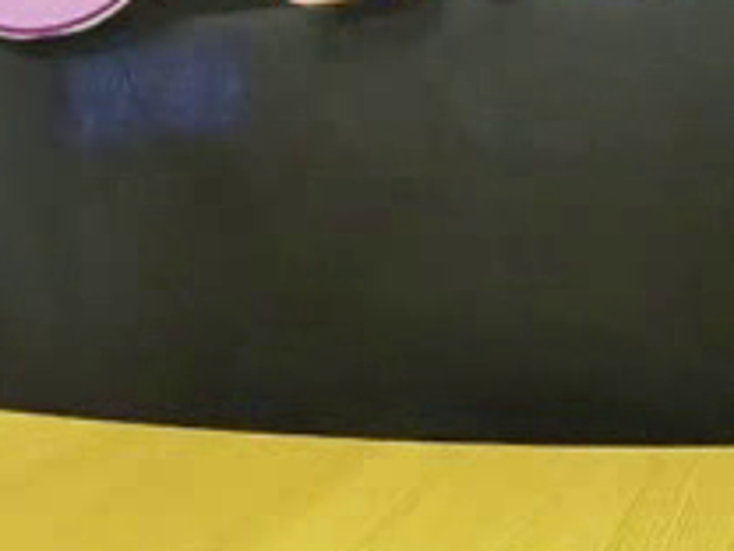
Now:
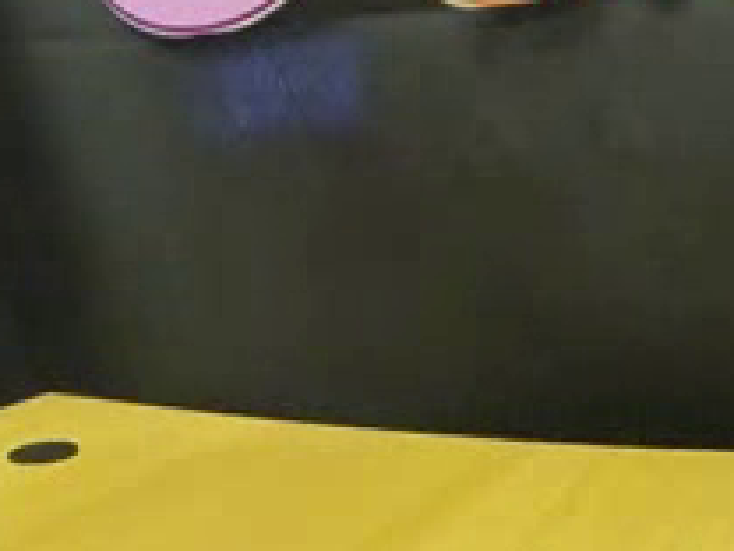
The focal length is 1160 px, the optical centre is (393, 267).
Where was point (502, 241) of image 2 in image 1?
[345, 239]
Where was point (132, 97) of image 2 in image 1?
out of view
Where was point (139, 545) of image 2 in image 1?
out of view
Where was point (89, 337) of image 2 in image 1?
out of view
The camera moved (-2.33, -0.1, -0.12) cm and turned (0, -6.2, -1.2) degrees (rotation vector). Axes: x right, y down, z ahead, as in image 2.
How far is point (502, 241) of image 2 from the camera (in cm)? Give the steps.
Match in image 1: (345, 239)
Lens distortion: small
Without the rotation = (345, 239) rotated by (0, 6.2, 1.2) degrees = (471, 239)
Parallax in x = 471 - 502 = -31 px
Pixels from centre = 471 - 393 = 78 px
Depth = (focal length * move right - pixels from centre * move ahead) / parallax = (1160 * (-2.33) - 78 * (-0.12)) / (-31) = (-2702.8 - (-9.36)) / (-31) = -2693.44 / (-31) = 86.9 cm
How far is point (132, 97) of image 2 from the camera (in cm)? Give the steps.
Match in image 1: out of view, so can't triangulate
Depth by eye: about 102.5 cm
